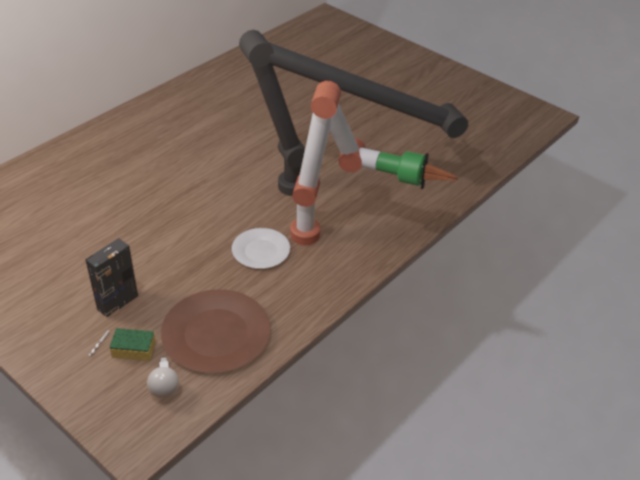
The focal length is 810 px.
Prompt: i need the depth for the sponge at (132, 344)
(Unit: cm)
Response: 178 cm.

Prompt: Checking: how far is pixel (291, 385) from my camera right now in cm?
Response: 254 cm.

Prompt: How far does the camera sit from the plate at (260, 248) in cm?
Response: 207 cm.

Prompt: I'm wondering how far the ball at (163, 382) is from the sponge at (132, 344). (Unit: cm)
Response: 15 cm.

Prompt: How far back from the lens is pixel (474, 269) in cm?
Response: 295 cm.

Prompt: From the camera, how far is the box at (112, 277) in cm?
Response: 183 cm.

